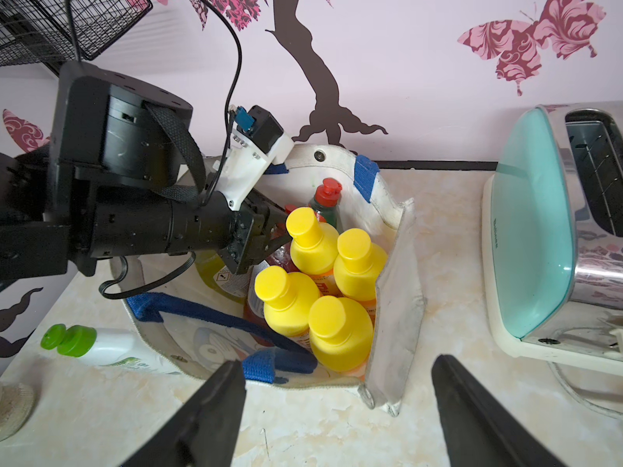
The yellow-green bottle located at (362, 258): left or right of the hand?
Right
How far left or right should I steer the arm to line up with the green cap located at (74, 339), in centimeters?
Left: 29.9 cm
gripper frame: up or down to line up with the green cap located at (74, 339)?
Down
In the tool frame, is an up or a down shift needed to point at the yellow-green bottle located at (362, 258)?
Down
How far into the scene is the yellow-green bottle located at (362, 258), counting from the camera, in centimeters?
Roughly 20.6 cm
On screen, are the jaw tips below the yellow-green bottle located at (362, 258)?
Yes
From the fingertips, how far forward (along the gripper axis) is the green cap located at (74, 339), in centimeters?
Roughly 14.5 cm
